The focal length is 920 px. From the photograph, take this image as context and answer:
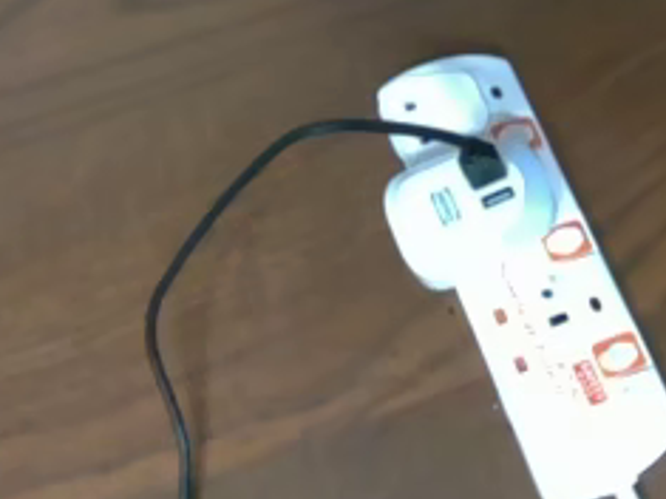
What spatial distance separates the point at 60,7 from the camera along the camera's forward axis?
0.516 m

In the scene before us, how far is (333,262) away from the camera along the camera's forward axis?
0.446m

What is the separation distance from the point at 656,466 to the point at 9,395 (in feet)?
0.988

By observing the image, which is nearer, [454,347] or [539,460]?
[539,460]

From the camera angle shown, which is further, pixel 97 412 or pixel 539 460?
pixel 97 412

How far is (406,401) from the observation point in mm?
423

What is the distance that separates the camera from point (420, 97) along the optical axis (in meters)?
0.427

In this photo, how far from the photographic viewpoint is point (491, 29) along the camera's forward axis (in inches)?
18.36

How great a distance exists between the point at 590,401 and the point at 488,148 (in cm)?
11.5

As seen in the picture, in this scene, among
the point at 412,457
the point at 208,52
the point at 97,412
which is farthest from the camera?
the point at 208,52

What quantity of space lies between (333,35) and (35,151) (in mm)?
167

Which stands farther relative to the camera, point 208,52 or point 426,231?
point 208,52

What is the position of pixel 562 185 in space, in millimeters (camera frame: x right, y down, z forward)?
(107, -30, 417)

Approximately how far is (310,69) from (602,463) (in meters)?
0.240

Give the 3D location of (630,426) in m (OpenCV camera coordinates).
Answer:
(0.125, 0.074, 0.381)

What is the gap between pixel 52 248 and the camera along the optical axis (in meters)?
0.478

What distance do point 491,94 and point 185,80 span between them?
16.5 centimetres

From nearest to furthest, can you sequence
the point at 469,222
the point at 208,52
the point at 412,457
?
1. the point at 469,222
2. the point at 412,457
3. the point at 208,52

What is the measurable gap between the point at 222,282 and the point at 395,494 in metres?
0.129

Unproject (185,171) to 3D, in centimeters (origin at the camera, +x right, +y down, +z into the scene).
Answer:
(-7.3, -4.0, 47.4)

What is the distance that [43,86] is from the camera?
504mm

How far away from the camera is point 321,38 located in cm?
48.0

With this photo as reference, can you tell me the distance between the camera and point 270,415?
43.3cm
